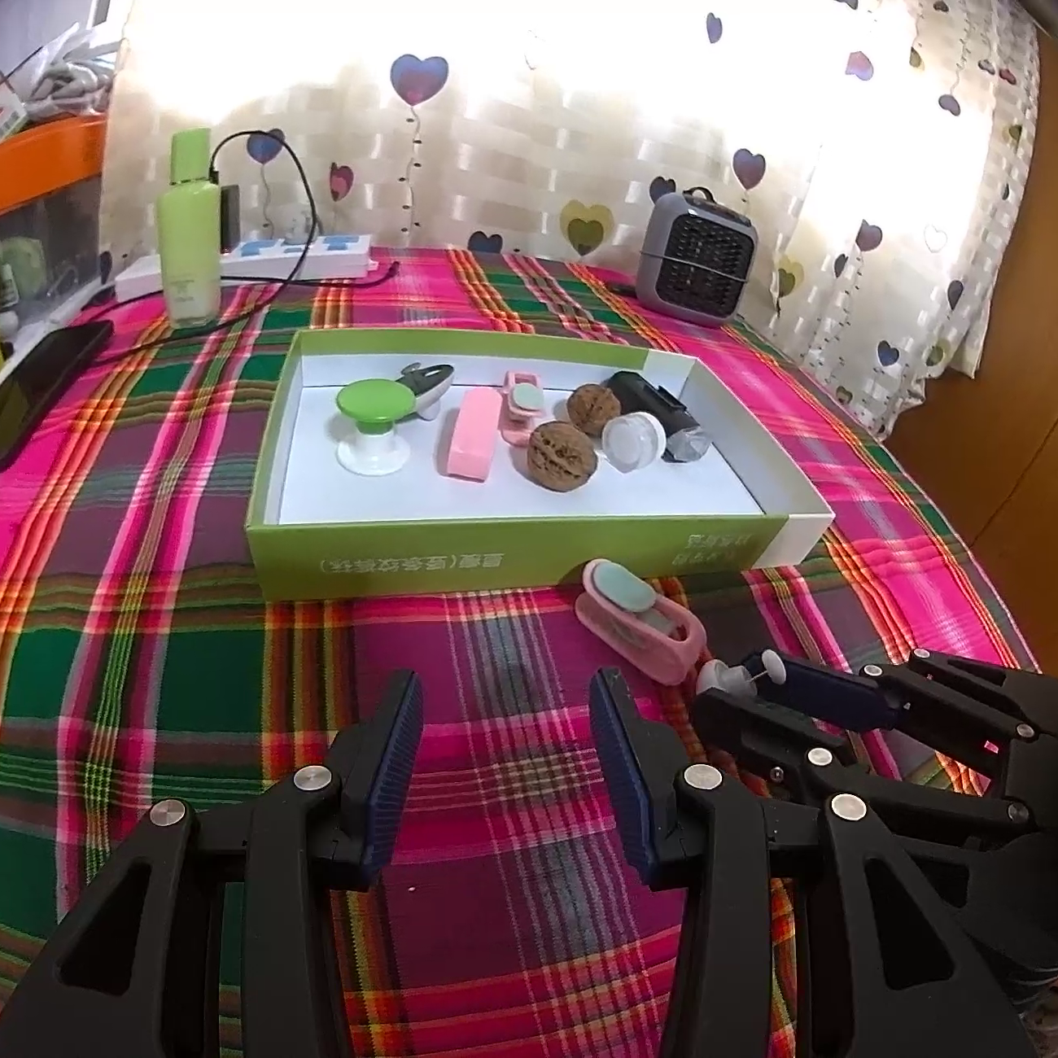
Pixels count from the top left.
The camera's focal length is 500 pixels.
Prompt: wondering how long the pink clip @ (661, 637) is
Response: About 44 millimeters

